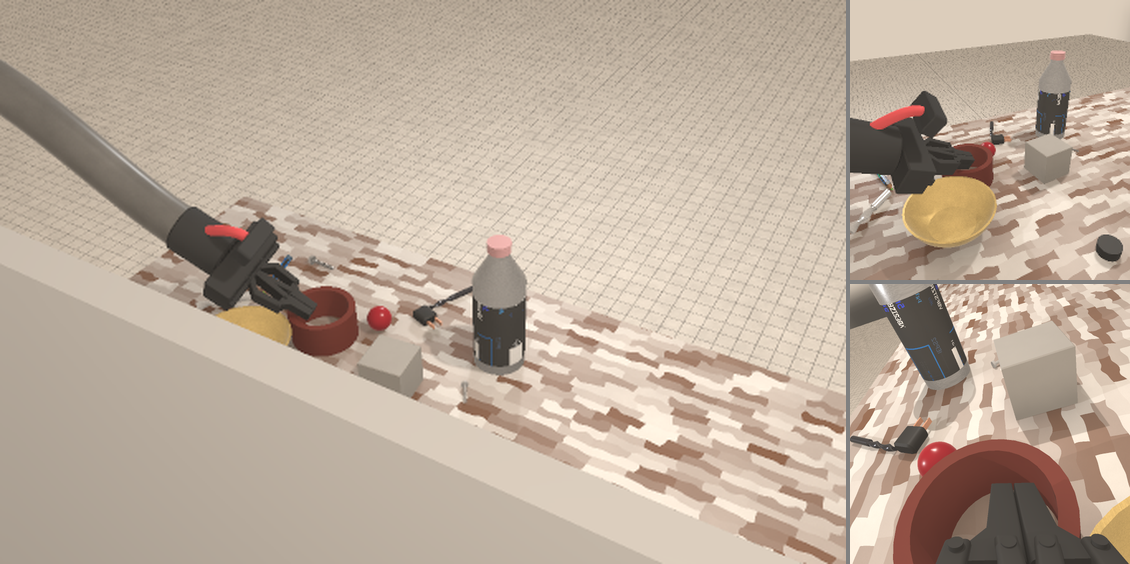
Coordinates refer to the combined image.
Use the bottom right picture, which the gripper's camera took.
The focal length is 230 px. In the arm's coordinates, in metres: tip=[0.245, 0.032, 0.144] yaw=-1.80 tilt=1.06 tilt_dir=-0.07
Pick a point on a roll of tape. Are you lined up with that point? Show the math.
Roll of tape: pixel (971, 484)
Spot straight below the gripper: (1031, 542)
Gap right in the image ≈ -0.034 m
Gap up in the image ≈ 0.036 m
Image right, in the arm's axes = (cos(yaw), sin(yaw)) = (cos(-1.80), sin(-1.80)) = (-0.227, -0.974)
Image up, in the arm's axes = (-sin(yaw), cos(yaw)) = (0.974, -0.227)
Move = gap right * image right + gap up * image up = -0.034 * (-0.227, -0.974) + 0.036 * (0.974, -0.227) = (0.043, 0.025) m
Goal = tip + move = (0.245, 0.032) + (0.043, 0.025) = (0.288, 0.057) m
Distance to move = sqrt(0.043^2 + 0.025^2) = 0.050 m
Lined up (within 0.02 m)? 0.050 >= 0.02, so no
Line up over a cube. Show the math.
Cube: pixel (1038, 369)
Spot straight below the gripper: (1031, 542)
Gap right in the image ≈ 0.031 m
Gap up in the image ≈ 0.114 m
Image right, in the arm's axes = (cos(yaw), sin(yaw)) = (cos(-1.80), sin(-1.80)) = (-0.227, -0.974)
Image up, in the arm's axes = (-sin(yaw), cos(yaw)) = (0.974, -0.227)
Move = gap right * image right + gap up * image up = 0.031 * (-0.227, -0.974) + 0.114 * (0.974, -0.227) = (0.104, -0.056) m
Goal = tip + move = (0.245, 0.032) + (0.104, -0.056) = (0.349, -0.024) m
Distance to move = sqrt(0.104^2 + (-0.056)^2) = 0.118 m
Lined up before the move (within 0.02 m)? 0.118 >= 0.02, so no
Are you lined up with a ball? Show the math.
Ball: pixel (933, 455)
Spot straight below the gripper: (1031, 542)
Gap right in the image ≈ -0.061 m
Gap up in the image ≈ 0.058 m
Image right, in the arm's axes = (cos(yaw), sin(yaw)) = (cos(-1.80), sin(-1.80)) = (-0.227, -0.974)
Image up, in the arm's axes = (-sin(yaw), cos(yaw)) = (0.974, -0.227)
Move = gap right * image right + gap up * image up = -0.061 * (-0.227, -0.974) + 0.058 * (0.974, -0.227) = (0.070, 0.046) m
Goal = tip + move = (0.245, 0.032) + (0.070, 0.046) = (0.315, 0.078) m
Distance to move = sqrt(0.070^2 + 0.046^2) = 0.084 m
Lined up (within 0.02 m)? 0.084 >= 0.02, so no
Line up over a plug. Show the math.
Plug: pixel (913, 437)
Spot straight below the gripper: (1031, 542)
Gap right in the image ≈ -0.101 m
Gap up in the image ≈ 0.106 m
Image right, in the arm's axes = (cos(yaw), sin(yaw)) = (cos(-1.80), sin(-1.80)) = (-0.227, -0.974)
Image up, in the arm's axes = (-sin(yaw), cos(yaw)) = (0.974, -0.227)
Move = gap right * image right + gap up * image up = -0.101 * (-0.227, -0.974) + 0.106 * (0.974, -0.227) = (0.126, 0.074) m
Goal = tip + move = (0.245, 0.032) + (0.126, 0.074) = (0.371, 0.106) m
Distance to move = sqrt(0.126^2 + 0.074^2) = 0.146 m
Lined up before the move (within 0.02 m)? 0.146 >= 0.02, so no
